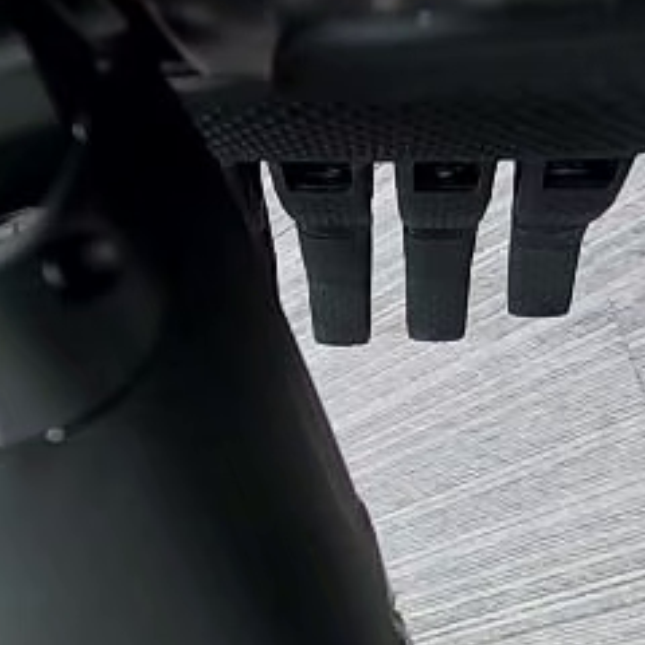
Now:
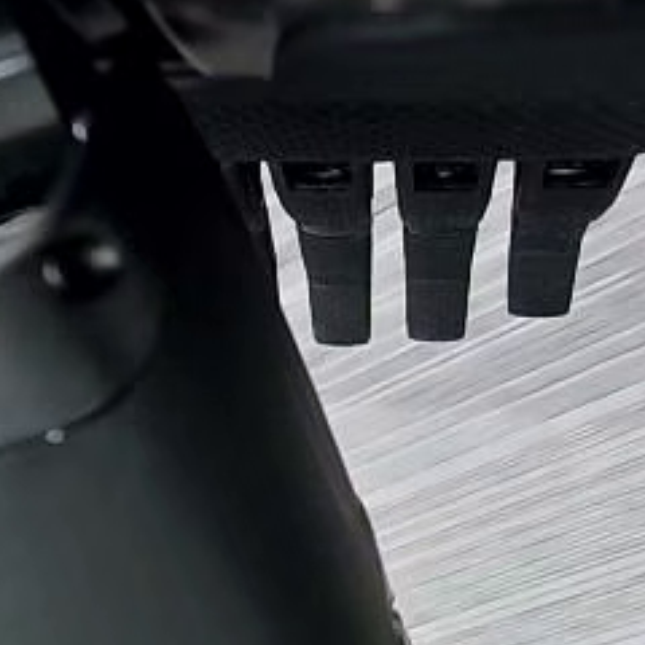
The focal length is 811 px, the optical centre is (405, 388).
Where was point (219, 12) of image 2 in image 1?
on the gripper
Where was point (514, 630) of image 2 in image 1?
[481, 512]
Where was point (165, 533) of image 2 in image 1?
on the gripper
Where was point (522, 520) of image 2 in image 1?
[486, 424]
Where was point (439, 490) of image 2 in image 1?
[425, 404]
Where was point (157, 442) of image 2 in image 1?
on the gripper
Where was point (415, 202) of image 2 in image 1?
on the gripper
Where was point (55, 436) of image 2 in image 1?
on the gripper
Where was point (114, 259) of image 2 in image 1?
on the gripper
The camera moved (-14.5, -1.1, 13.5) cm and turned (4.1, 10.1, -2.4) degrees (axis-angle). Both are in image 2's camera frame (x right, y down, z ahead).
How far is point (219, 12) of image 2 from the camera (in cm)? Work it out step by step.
Same point in image 1: it moves with the camera, so can't triangulate
Depth by eye ≈ 5.2 cm
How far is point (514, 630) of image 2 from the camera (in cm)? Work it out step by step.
Same point in image 1: (481, 512)
Lens distortion: small
Without the rotation = (481, 512) rotated by (-4.1, -10.1, 2.4) degrees = (331, 572)
Shift in x = 331 - 514 = -183 px
Pixels from centre = 331 - 405 = -74 px
Depth = (focal length * move right - pixels from centre * move ahead) / shift = (811 * (-14.5) - (-74) * 13.5) / (-183) = (-11759.5 - (-999)) / (-183) = -10760.5 / (-183) = 58.8 cm
